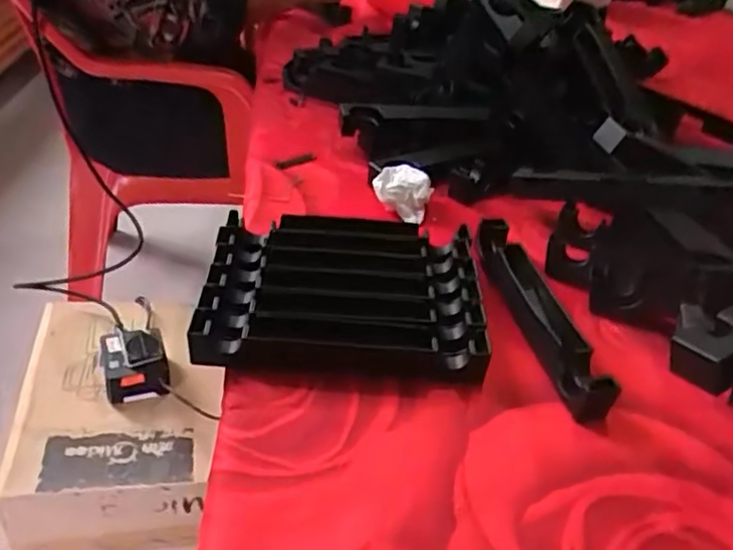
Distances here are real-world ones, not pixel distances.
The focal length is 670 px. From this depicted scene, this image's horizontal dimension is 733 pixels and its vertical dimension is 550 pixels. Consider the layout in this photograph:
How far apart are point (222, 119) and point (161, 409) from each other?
37.5cm

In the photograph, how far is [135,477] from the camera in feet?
2.344

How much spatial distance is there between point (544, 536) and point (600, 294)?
0.802 feet

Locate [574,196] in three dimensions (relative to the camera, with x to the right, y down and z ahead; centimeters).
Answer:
(19.6, -7.4, 62.6)

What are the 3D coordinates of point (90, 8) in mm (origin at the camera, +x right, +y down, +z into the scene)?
(-328, -317, 791)

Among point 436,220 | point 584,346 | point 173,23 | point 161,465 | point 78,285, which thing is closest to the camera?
point 584,346

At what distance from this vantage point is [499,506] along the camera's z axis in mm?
377

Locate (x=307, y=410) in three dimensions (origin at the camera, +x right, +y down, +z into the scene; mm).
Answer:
(-37, 87, 424)

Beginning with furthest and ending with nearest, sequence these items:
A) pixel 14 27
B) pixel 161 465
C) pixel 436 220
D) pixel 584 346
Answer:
pixel 14 27, pixel 161 465, pixel 436 220, pixel 584 346

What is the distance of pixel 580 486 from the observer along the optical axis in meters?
0.396

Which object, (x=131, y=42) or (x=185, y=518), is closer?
(x=185, y=518)

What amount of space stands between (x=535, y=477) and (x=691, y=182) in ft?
1.074

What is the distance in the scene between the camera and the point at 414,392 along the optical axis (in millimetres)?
447

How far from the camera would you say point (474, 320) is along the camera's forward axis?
0.467 meters

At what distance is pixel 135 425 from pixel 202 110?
1.323ft

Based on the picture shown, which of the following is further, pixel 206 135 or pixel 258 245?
pixel 206 135

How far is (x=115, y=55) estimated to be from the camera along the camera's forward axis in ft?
2.837

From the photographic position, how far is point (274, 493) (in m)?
0.371

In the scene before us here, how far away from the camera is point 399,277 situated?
50.2cm

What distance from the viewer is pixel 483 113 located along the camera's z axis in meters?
0.698

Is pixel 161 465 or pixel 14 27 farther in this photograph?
pixel 14 27

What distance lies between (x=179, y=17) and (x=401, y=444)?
624 mm

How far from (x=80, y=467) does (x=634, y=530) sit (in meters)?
0.579
